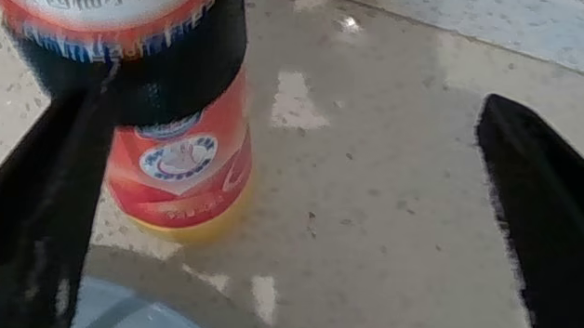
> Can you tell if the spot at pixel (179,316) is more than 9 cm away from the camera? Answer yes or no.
Yes.
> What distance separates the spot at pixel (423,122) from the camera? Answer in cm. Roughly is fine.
26
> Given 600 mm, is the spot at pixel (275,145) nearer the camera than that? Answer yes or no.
Yes.
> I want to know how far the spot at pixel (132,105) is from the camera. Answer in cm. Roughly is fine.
13
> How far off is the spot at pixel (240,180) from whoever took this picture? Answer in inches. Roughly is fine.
8
